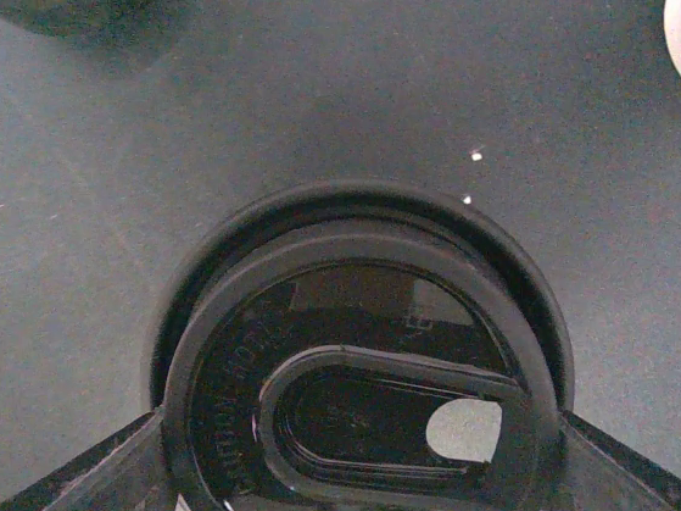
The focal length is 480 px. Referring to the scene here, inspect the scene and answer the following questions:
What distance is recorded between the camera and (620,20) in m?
0.144

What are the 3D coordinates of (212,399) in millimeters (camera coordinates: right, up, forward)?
(-23, -26, 85)

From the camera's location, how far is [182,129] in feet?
0.510

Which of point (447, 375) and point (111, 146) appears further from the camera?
point (111, 146)

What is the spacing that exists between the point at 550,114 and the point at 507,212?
0.033 meters

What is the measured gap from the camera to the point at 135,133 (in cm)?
15.7

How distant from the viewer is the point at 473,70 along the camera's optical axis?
0.148m

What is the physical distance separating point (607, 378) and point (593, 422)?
0.015 m

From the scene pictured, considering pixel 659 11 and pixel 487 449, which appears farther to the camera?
pixel 659 11

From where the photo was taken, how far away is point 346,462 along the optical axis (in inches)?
3.49

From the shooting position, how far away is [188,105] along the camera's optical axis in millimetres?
155

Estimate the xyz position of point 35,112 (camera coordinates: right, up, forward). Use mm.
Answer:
(-101, 47, 159)

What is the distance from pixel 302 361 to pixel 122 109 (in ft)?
0.390

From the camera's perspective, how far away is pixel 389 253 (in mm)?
81

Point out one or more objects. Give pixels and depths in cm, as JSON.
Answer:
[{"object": "black lid", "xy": [362, 390], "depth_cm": 8.6}]

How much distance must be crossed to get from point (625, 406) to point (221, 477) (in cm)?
12.7

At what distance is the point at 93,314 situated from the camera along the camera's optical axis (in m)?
0.160
